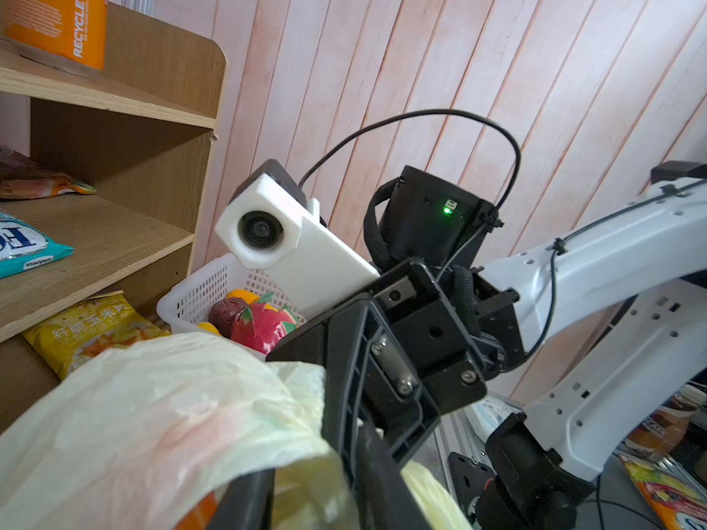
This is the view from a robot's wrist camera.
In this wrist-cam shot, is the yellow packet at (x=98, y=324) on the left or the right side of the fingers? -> left
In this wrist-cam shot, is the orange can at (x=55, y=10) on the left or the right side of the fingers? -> left
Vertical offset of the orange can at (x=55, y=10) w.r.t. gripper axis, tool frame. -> up 14.4 cm
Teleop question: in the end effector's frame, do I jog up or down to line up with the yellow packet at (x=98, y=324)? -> down
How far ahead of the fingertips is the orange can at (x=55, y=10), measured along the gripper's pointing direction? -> 23.3 cm
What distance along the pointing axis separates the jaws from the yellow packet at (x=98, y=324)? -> 27.7 cm
